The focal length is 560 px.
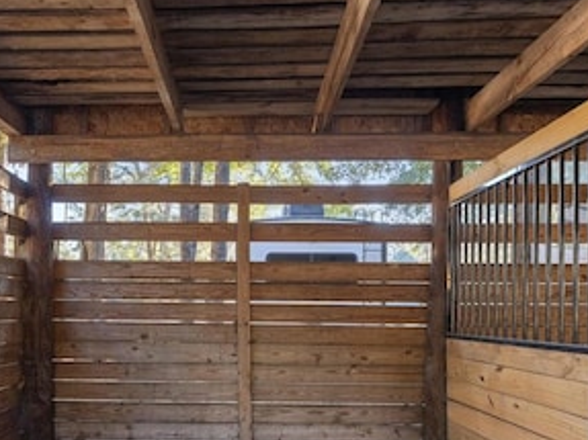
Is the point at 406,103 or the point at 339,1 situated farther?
the point at 406,103

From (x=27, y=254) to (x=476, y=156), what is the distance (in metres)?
2.86

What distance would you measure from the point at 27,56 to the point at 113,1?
2.54ft

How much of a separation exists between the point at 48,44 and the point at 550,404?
2.76m

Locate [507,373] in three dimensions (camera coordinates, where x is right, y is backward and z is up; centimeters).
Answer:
(99, -275, -75)

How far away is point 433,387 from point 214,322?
1.45 meters

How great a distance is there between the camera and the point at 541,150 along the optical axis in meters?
2.72

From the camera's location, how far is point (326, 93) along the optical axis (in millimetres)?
3115

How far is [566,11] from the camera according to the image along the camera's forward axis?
269cm

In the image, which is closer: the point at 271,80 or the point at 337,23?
the point at 337,23

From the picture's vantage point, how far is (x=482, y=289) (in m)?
3.30

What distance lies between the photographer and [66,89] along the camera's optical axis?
3.26 meters

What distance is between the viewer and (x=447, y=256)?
368 cm

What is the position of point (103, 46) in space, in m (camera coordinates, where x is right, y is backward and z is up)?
(-0.93, -2.78, 0.82)

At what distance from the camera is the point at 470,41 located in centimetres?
298

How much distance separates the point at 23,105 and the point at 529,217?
298 cm

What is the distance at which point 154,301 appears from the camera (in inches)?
140

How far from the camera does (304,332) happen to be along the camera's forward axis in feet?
11.8

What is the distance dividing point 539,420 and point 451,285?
1.30 metres

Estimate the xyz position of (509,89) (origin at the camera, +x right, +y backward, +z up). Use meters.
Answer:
(1.08, -3.23, 0.64)

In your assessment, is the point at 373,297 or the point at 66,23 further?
the point at 373,297
